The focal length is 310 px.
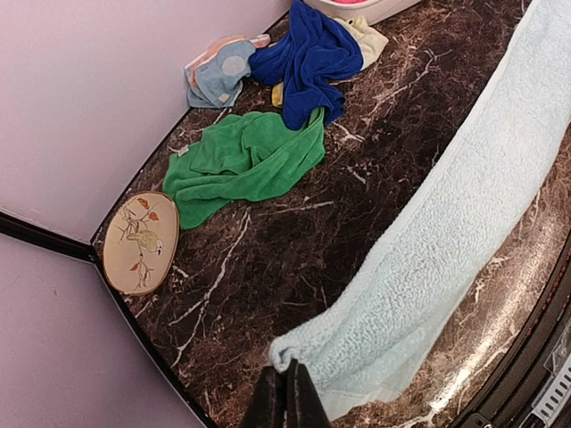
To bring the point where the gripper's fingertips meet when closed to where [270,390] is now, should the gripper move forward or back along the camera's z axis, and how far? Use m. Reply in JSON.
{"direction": "back", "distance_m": 0.018}

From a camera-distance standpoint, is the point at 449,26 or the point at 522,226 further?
the point at 449,26

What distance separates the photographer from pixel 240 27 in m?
0.606

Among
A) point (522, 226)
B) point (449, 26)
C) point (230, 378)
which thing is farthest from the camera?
point (449, 26)

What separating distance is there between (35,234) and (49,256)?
5.6 centimetres

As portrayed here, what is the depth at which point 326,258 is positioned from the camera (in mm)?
411

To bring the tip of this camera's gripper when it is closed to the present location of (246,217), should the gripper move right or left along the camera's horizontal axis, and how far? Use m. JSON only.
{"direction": "left", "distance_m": 0.051}

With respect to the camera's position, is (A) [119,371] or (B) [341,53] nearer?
(A) [119,371]

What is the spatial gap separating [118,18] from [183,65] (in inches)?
7.15

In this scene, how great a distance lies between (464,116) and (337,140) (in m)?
0.212

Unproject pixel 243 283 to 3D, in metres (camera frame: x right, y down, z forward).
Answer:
(-0.051, 0.100, 0.442)

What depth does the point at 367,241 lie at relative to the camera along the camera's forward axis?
0.399 metres

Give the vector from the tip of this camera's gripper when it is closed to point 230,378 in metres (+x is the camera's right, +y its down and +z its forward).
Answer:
(-0.071, 0.183, 0.305)

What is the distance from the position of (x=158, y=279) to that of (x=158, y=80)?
1.293ft

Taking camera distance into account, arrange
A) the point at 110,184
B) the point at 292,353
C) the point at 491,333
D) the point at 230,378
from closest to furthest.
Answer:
the point at 292,353, the point at 491,333, the point at 230,378, the point at 110,184

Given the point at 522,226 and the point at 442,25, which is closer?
the point at 522,226

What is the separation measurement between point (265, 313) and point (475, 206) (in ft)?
1.080

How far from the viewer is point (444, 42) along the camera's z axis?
45.9 cm

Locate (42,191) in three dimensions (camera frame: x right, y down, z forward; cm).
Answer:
(-47.2, -4.7, 48.7)

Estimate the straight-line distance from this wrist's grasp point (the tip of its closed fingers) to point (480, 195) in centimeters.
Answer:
14.2

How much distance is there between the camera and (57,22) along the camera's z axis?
1.127 ft

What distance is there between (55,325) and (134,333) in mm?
175

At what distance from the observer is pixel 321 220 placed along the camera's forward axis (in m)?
0.432

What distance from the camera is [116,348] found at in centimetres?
45.1

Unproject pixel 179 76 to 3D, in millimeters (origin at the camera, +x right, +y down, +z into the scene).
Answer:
(-208, -294, 582)

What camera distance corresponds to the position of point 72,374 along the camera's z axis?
32.2cm

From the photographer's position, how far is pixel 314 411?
2.55 inches
